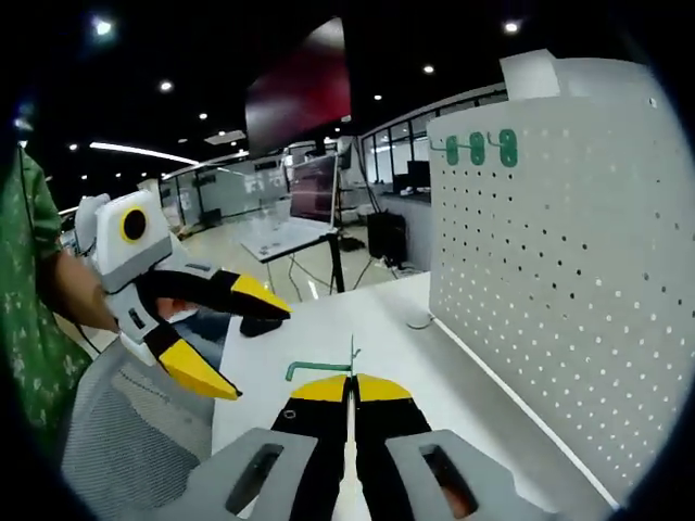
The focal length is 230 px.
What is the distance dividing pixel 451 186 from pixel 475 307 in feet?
0.61

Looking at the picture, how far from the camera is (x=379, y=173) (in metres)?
5.49

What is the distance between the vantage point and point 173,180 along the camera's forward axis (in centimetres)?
456.0

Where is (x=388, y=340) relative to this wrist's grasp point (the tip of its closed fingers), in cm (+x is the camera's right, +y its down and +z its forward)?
(5.6, 7.5, 27.2)

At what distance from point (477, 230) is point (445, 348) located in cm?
20.7

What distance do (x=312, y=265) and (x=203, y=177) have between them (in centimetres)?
451.7

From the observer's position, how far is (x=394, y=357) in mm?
357

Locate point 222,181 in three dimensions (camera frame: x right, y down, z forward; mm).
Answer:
(-3359, -2265, 4985)

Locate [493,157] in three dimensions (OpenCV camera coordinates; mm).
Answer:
(171, -133, 213)

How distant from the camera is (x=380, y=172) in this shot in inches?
214.42

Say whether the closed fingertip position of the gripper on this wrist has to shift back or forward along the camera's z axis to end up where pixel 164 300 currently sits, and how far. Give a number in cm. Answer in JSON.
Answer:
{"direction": "forward", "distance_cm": 1.9}

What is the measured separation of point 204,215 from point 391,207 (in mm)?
5026

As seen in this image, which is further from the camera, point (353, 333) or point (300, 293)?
point (300, 293)

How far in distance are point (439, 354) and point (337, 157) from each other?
1.945 ft

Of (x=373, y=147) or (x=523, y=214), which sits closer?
(x=523, y=214)

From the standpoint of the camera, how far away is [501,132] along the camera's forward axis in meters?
0.19

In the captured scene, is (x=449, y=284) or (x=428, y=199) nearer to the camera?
(x=449, y=284)

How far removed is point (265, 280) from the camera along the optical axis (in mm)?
2701

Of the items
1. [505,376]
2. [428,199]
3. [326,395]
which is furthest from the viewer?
[428,199]

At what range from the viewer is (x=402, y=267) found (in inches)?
101.98

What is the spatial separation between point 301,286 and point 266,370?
86.12 inches

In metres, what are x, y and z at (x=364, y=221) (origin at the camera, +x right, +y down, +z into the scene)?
(0.268, -0.949, 4.591)

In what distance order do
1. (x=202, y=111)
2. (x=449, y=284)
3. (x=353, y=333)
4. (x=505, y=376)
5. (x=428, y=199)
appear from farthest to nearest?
(x=202, y=111)
(x=428, y=199)
(x=353, y=333)
(x=449, y=284)
(x=505, y=376)

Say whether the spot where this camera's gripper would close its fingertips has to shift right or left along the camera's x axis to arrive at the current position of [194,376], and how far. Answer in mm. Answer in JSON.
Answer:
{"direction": "left", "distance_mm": 101}

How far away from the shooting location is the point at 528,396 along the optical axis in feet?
0.66

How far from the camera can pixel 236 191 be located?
5.14m

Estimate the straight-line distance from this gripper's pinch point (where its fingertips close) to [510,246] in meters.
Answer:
0.22
